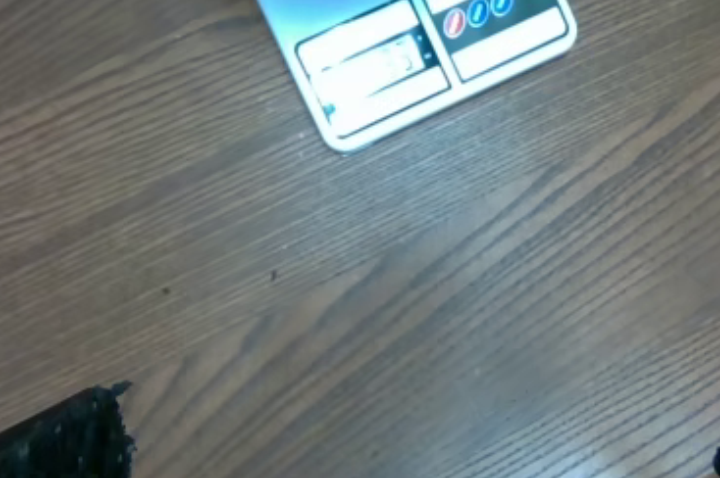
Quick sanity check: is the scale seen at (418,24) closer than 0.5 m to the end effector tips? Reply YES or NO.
YES
